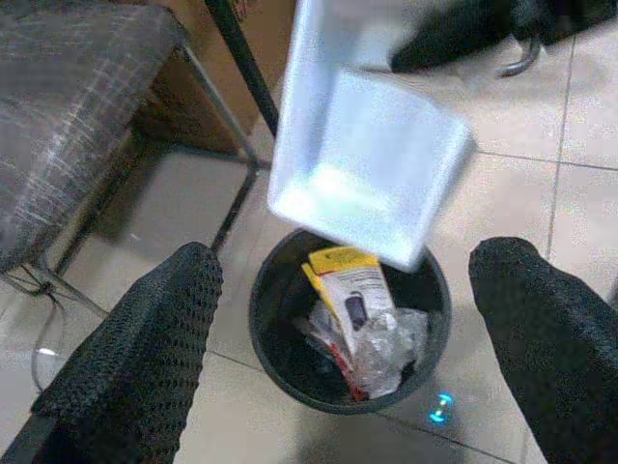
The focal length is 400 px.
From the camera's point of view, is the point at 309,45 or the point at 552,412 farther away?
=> point at 309,45
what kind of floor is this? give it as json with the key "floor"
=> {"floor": "light-coloured tiles"}
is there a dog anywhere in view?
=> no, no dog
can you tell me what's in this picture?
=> a white plastic container is held over a round black bin with packaging and crumpled clear plastic inside, with dark gripper fingers at the edges and a plastic-wrapped seat nearby.
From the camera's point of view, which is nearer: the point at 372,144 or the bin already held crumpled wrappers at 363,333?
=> point at 372,144
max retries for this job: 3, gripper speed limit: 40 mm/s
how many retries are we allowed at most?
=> you're allowed at most 3 retries.
